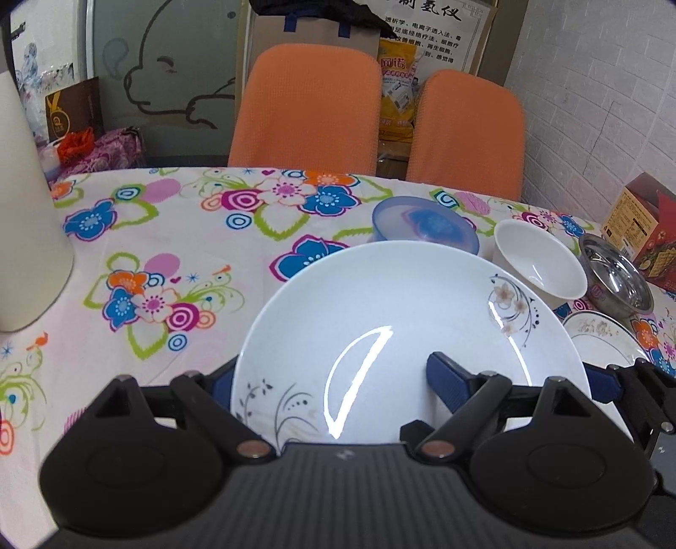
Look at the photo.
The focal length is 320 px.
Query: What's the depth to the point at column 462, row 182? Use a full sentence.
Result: The distance from the camera to the point at column 462, row 182 is 821 mm.
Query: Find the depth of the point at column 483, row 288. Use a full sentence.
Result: The depth of the point at column 483, row 288 is 171 mm.
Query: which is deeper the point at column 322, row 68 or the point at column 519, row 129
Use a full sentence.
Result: Out of the point at column 322, row 68 and the point at column 519, row 129, the one further from the camera is the point at column 519, row 129.
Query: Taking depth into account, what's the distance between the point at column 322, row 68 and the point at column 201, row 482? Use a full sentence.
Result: The distance of the point at column 322, row 68 from the point at column 201, row 482 is about 817 mm.
